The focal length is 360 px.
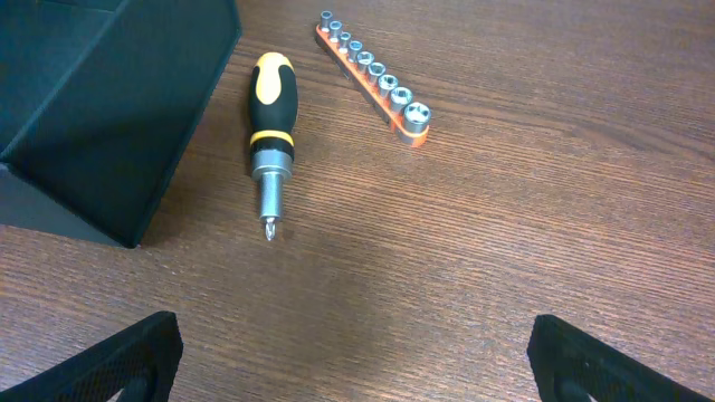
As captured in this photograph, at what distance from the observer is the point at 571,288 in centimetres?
19.0

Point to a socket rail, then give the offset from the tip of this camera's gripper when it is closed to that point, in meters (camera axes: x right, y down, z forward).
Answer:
[372, 74], offset (0.012, -0.117, 0.141)

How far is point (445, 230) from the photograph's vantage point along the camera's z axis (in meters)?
0.204

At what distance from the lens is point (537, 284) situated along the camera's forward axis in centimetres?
19.1

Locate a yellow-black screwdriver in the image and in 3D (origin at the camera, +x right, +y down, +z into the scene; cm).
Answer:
(272, 123), at (-4.6, -4.2, 20.1)

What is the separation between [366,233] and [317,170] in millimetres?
50

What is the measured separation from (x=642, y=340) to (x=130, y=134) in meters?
0.274

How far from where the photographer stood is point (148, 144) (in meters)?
0.191

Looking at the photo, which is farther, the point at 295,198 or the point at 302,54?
the point at 302,54

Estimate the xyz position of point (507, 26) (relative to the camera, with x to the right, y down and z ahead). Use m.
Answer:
(0.124, -0.140, 0.291)

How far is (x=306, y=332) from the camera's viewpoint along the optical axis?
0.176 m

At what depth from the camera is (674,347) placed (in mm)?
178

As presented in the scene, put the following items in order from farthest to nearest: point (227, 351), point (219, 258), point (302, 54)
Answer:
point (302, 54), point (219, 258), point (227, 351)

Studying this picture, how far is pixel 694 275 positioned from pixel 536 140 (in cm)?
11.2

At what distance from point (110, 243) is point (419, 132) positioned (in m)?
0.182

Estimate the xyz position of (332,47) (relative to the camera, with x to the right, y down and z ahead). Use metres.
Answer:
(-0.015, -0.108, 0.256)

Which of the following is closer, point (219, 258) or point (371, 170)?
point (219, 258)

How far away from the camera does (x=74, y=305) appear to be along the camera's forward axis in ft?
0.584

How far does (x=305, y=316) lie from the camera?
17.9cm
